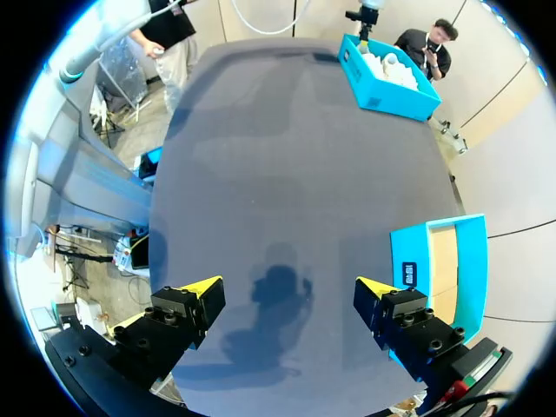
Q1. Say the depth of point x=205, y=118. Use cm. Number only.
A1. 47.4

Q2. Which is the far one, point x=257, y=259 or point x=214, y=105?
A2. point x=214, y=105

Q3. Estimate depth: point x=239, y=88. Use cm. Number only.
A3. 50.6

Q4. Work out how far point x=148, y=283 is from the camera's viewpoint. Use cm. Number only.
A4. 104.5

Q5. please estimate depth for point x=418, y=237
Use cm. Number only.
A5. 30.8

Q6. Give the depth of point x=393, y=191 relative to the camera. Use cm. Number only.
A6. 44.5

